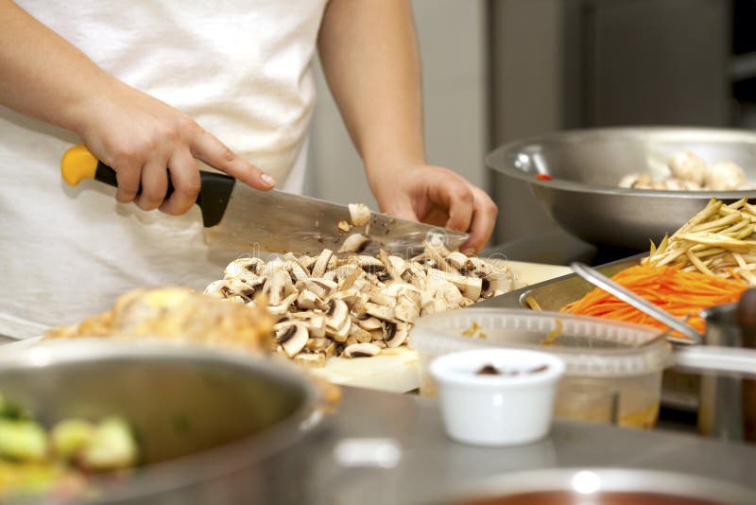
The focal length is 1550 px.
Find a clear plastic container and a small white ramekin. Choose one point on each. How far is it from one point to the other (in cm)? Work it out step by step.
Clear plastic container: pixel (575, 339), depth: about 110.9 cm
Small white ramekin: pixel (496, 395), depth: about 96.6 cm
Gap across the image: about 7.3 cm
Depth gap = 110.9 - 96.6 = 14.3 cm
Straight-line distance = sqrt(gap across the image^2 + depth gap^2) = sqrt(7.3^2 + 14.3^2) = 16.1 cm
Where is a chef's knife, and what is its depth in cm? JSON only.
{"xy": [276, 217], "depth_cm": 143.6}
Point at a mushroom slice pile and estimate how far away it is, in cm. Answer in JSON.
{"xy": [358, 298], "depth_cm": 126.4}
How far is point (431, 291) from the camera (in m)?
1.296
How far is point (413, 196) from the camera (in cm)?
160.7
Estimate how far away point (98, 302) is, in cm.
154.5
